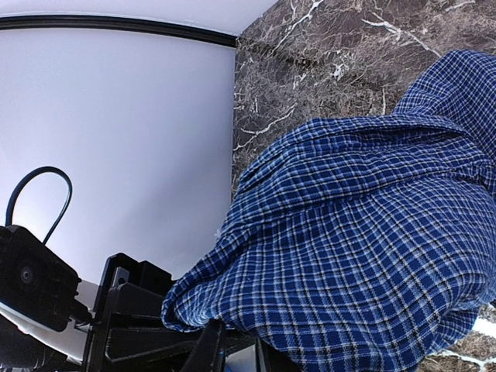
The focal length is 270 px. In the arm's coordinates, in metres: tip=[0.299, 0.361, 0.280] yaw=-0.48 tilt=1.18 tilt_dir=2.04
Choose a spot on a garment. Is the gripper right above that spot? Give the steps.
Garment: pixel (352, 259)
Where the gripper would land: (463, 247)
Offset right in the image ≈ 0.013 m (measured parallel to the ground, though from here the point appears left of the landing spot)
Offset up in the image ≈ 0.021 m (measured parallel to the ground, though from here the point appears below the landing spot)
Image right, in the arm's axes = (cos(yaw), sin(yaw)) = (cos(-0.48), sin(-0.48)) = (0.887, -0.462)
Image up, in the arm's axes = (-sin(yaw), cos(yaw)) = (0.462, 0.887)
Move = offset right * image right + offset up * image up = 0.013 * (0.887, -0.462) + 0.021 * (0.462, 0.887) = (0.021, 0.013) m
New position = tip + move = (0.299, 0.361) + (0.021, 0.013) = (0.320, 0.374) m
Distance to move = sqrt(0.021^2 + 0.013^2) = 0.025 m
Lined up (within 0.02 m)? 0.025 >= 0.02, so no
